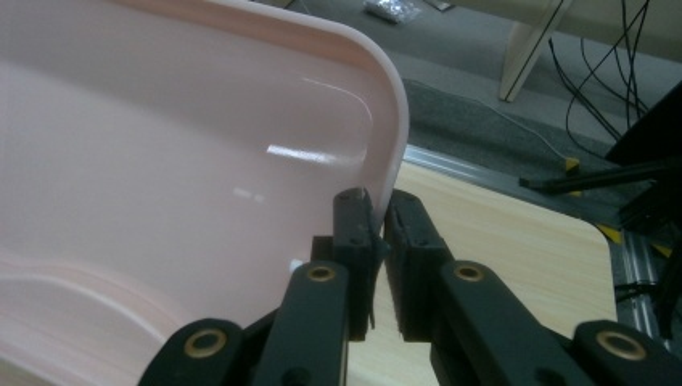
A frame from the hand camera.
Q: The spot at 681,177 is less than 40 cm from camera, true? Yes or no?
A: no
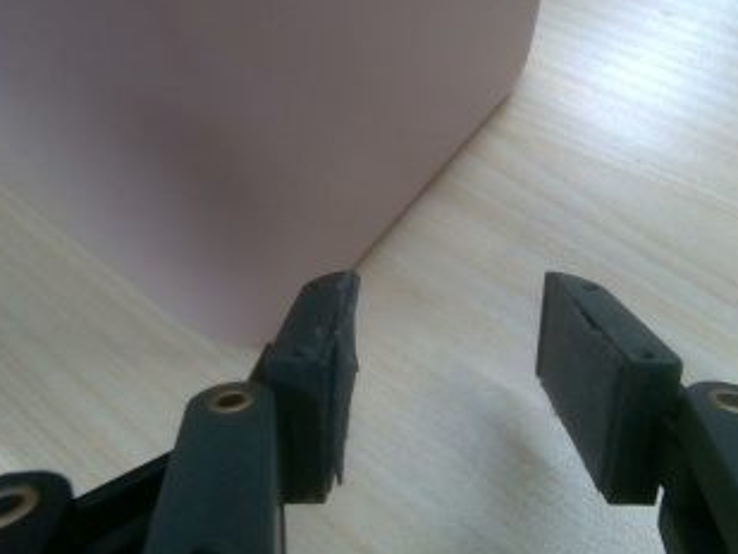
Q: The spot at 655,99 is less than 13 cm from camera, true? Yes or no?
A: no
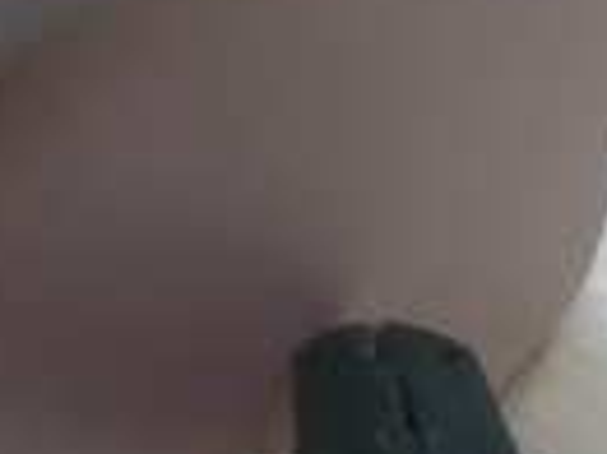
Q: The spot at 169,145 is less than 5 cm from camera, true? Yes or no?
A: no
